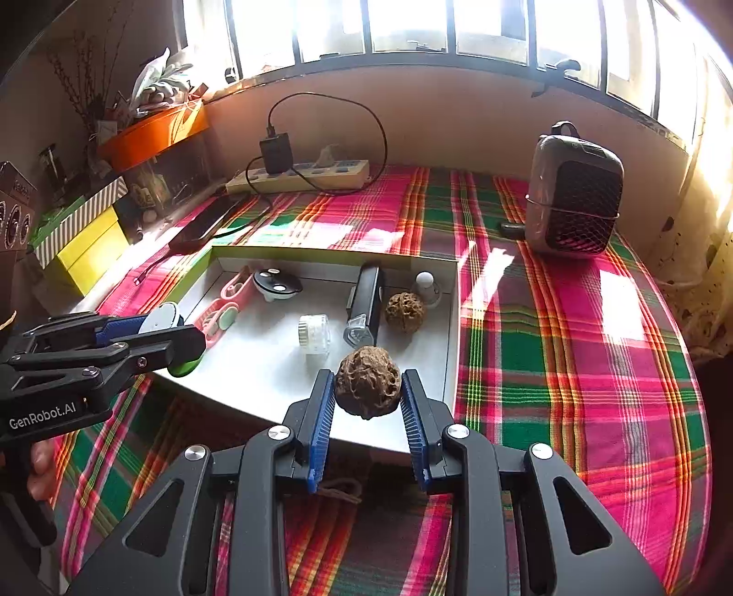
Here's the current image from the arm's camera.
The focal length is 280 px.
the point at 352,75 z distance from camera = 36.6cm
camera-to-point at 313,345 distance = 18.4cm
the point at 530,458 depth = 6.0cm
front-most of the point at 420,344, the point at 216,201 = the point at 420,344
sensor-to-point at 266,150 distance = 39.9cm
the point at 582,437 depth estimate = 13.2cm
